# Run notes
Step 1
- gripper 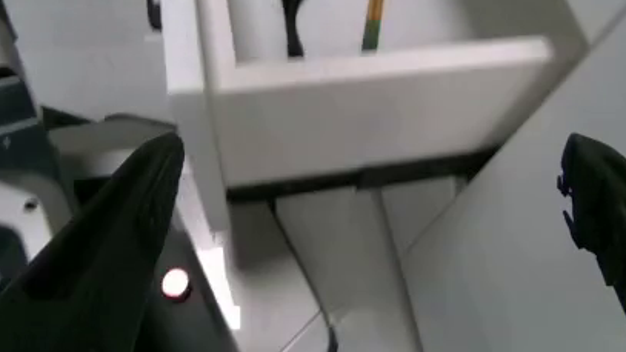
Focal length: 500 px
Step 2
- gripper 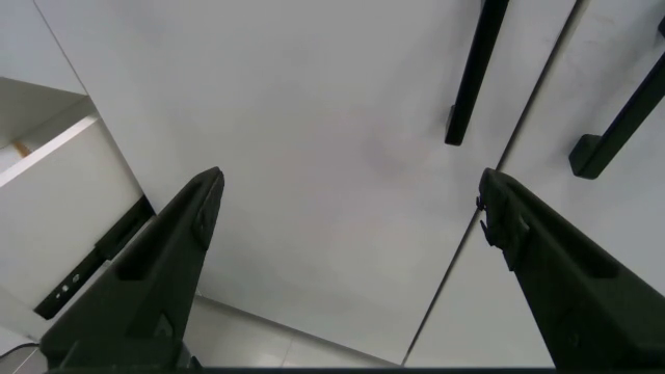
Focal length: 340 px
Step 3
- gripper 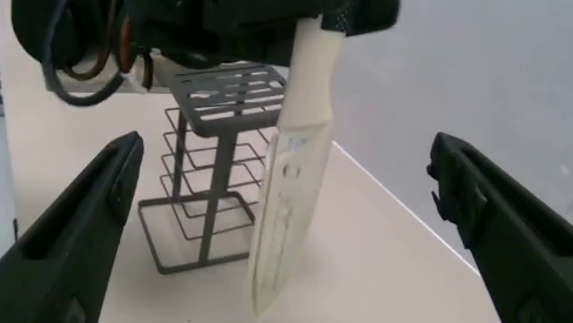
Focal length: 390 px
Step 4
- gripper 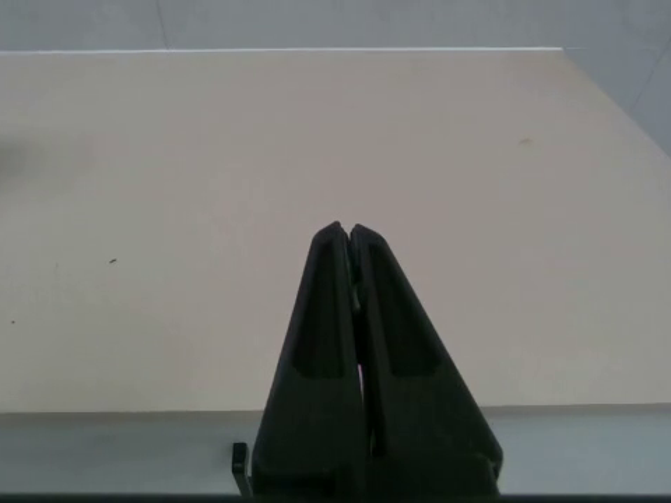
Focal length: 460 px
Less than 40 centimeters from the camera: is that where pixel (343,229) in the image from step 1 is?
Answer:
no
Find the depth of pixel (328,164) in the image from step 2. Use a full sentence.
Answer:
Pixel (328,164) in the image from step 2 sits 27.0 centimeters from the camera.
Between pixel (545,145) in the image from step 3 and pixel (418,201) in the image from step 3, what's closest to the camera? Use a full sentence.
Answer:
Comparing how far pixel (545,145) in the image from step 3 and pixel (418,201) in the image from step 3 are from the camera, the nearer is pixel (545,145) in the image from step 3.
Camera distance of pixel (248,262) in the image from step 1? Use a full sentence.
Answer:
Pixel (248,262) in the image from step 1 appears at a camera distance of 51.7 centimeters.
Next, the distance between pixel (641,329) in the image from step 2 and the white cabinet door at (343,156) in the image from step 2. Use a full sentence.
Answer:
The Euclidean distance from pixel (641,329) in the image from step 2 to the white cabinet door at (343,156) in the image from step 2 measures 20.9 centimeters.
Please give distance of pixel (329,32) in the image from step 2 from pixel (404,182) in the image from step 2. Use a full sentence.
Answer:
Pixel (404,182) in the image from step 2 lies at a distance from pixel (329,32) in the image from step 2 of about 12.0 centimeters.
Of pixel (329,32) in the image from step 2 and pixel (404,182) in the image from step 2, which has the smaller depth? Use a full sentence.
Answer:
Of pixel (329,32) in the image from step 2 and pixel (404,182) in the image from step 2, the lower depth value goes to pixel (329,32) in the image from step 2.
